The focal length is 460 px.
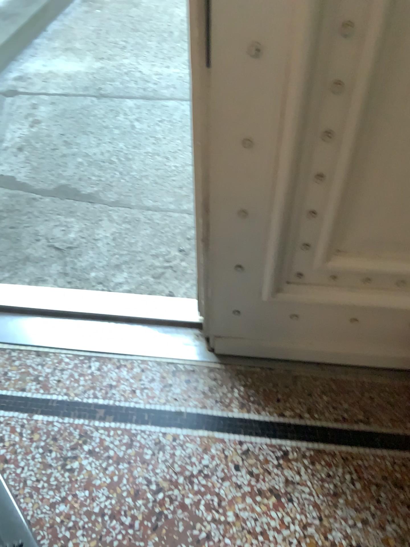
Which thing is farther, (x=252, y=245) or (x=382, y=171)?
(x=252, y=245)

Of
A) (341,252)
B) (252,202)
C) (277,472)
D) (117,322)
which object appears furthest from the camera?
(117,322)

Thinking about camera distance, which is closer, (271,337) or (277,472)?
(277,472)

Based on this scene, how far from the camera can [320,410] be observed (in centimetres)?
139

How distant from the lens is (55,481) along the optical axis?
1.26 m

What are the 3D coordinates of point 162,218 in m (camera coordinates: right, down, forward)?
(-0.19, -0.22, 2.06)

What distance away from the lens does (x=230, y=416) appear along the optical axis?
1383mm

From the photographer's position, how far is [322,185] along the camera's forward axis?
1046 millimetres

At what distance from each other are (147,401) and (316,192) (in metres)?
0.82

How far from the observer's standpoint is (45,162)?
7.97 feet

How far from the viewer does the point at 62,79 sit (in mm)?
3150

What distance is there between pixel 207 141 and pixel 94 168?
1.47m

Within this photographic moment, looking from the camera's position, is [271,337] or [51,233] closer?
[271,337]

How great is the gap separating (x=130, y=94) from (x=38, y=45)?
118cm

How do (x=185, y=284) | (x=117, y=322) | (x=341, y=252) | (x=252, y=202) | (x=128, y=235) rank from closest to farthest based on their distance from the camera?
(x=252, y=202) → (x=341, y=252) → (x=117, y=322) → (x=185, y=284) → (x=128, y=235)

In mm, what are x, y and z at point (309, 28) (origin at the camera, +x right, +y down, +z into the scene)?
(186, -422, 805)

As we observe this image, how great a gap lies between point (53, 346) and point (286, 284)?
839mm

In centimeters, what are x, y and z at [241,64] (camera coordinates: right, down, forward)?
(7, -39, 87)

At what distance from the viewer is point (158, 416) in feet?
4.57

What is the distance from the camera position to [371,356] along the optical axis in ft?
4.72

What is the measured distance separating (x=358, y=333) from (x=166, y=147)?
1.56 metres

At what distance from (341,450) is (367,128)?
0.89m

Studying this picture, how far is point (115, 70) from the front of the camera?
128 inches
